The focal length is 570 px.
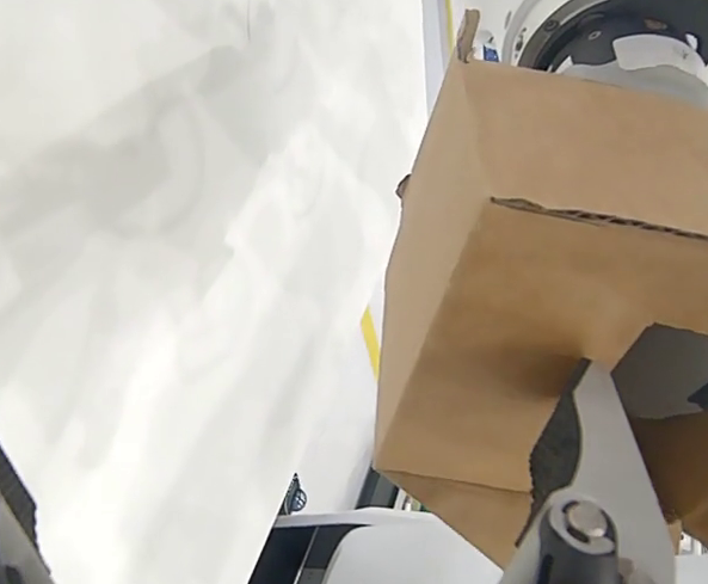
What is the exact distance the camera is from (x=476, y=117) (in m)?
0.127

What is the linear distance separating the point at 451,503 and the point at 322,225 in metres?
0.312

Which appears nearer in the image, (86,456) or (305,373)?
(86,456)

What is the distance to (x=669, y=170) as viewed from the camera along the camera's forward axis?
0.406 ft

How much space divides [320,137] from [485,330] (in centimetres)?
32.3

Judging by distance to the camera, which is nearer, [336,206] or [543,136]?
[543,136]

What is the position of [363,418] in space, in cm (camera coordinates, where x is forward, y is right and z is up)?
(237.7, 4.0, -52.6)

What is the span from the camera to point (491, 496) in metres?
0.151

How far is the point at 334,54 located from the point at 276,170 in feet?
0.386

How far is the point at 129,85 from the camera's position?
22.8 cm

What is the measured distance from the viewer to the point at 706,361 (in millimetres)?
145

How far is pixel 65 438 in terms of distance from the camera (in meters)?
0.208

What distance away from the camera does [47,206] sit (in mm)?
193

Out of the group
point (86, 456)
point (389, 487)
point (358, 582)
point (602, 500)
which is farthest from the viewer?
point (389, 487)

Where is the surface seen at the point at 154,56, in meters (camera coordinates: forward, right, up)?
(0.240, -0.084, 0.100)

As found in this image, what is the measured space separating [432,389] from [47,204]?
0.150 meters

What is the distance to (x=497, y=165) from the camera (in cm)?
11.1

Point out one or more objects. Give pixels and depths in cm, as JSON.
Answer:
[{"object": "carton", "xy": [564, 270], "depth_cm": 10.9}]
